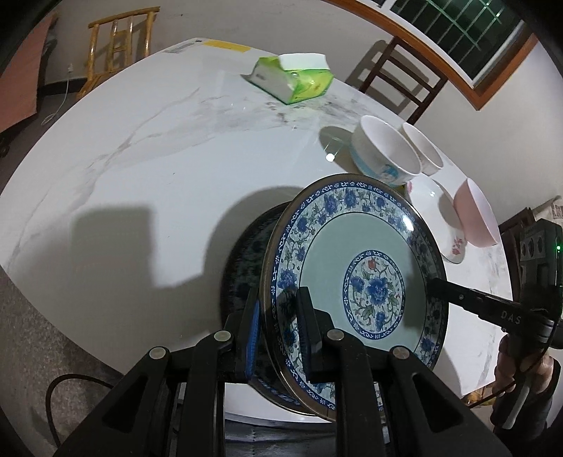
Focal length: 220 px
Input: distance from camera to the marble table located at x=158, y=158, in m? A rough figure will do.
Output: 0.19 metres
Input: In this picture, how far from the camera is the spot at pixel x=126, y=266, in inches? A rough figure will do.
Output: 6 inches
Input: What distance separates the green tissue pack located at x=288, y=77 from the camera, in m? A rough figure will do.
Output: 0.27 metres
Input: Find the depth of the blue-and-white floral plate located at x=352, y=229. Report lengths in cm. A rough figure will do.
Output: 16 centimetres
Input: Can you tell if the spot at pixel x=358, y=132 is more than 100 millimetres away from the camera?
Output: Yes
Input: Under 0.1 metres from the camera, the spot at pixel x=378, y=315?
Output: No
